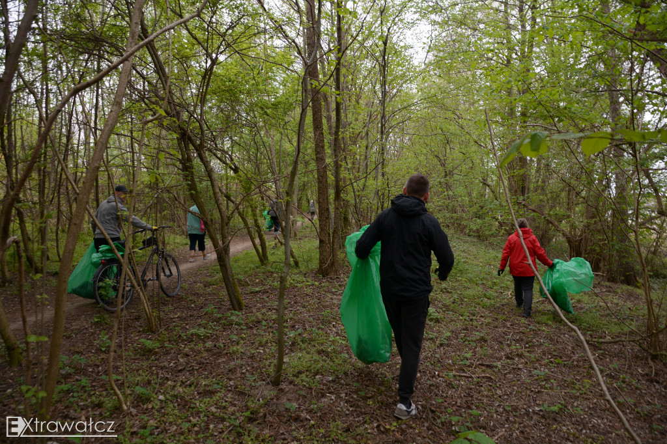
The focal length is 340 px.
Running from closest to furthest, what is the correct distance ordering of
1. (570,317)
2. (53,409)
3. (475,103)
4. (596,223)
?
(53,409) → (570,317) → (596,223) → (475,103)

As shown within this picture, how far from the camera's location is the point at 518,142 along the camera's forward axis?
107cm

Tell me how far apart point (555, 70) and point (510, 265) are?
3.69 m

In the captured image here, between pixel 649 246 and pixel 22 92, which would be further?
pixel 649 246

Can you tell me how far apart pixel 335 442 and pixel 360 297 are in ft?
3.83

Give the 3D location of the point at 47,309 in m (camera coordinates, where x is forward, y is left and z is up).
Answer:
(4.90, 4.15, -1.27)

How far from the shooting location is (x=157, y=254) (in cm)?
533

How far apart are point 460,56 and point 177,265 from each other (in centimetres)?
843

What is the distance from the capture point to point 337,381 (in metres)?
3.23

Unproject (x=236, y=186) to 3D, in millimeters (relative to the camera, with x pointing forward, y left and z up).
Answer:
(5840, 1675, 615)

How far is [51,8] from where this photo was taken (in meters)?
3.42

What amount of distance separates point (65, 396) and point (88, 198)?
6.36ft

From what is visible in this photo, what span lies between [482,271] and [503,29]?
559 centimetres

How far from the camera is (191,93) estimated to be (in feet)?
16.0

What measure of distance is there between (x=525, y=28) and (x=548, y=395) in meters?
9.90

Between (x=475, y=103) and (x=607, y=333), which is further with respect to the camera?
(x=475, y=103)

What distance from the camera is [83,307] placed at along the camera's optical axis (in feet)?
16.0

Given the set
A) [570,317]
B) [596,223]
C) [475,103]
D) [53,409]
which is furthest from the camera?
[475,103]

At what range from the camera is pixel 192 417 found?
2635 millimetres

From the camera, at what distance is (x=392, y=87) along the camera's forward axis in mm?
7910

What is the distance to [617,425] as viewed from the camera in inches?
114

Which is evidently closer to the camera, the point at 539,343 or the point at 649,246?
the point at 539,343

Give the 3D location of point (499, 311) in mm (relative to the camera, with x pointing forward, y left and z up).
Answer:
(5559, -2732, -1476)
